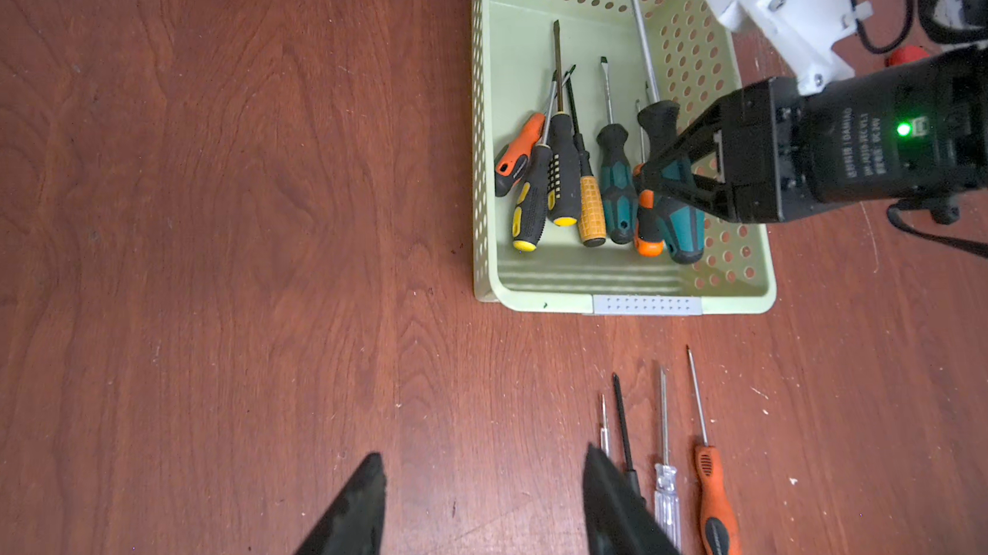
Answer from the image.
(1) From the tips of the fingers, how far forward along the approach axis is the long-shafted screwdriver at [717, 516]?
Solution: 112 mm
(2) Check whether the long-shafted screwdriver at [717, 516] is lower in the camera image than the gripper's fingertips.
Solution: yes
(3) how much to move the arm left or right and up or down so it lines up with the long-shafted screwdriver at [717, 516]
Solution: right 171 mm, down 223 mm
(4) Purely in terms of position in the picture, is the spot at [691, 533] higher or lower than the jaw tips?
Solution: lower
